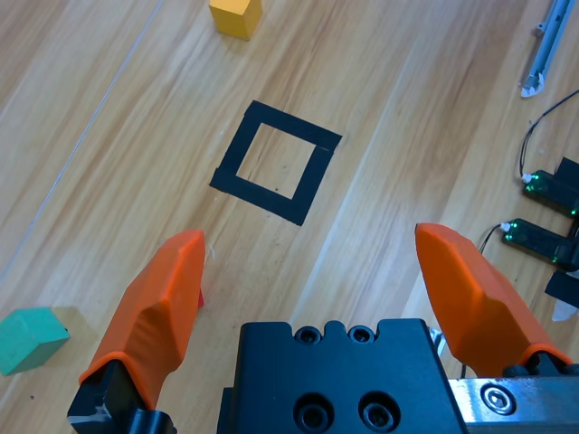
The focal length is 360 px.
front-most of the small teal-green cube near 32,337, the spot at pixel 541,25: the small teal-green cube near 32,337
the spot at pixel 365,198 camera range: 0.349 metres
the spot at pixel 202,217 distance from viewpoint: 0.357 metres
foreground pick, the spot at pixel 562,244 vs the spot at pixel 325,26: the spot at pixel 562,244
